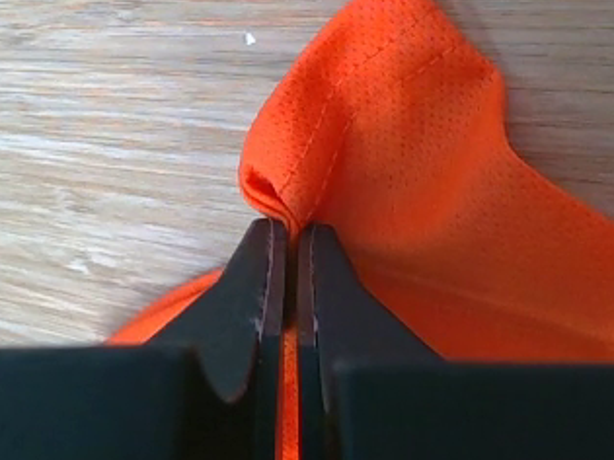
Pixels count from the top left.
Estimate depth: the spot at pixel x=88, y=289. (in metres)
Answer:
0.189 metres
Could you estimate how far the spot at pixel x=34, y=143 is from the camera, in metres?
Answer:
0.186 metres
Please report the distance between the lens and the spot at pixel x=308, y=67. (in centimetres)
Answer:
13.7 centimetres
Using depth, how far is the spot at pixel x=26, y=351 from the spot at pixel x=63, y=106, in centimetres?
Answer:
15.3 centimetres
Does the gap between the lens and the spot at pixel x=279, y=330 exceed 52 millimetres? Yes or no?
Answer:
yes
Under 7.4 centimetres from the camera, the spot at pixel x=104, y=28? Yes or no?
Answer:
no
